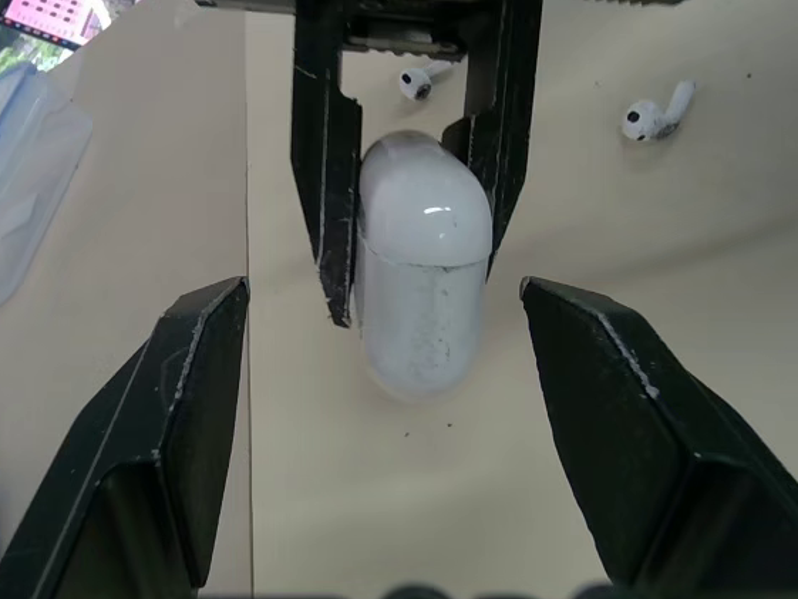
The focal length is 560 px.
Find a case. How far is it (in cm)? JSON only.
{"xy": [417, 276], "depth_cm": 9.9}
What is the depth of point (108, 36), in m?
0.580
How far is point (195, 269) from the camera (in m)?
0.310
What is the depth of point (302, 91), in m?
0.115
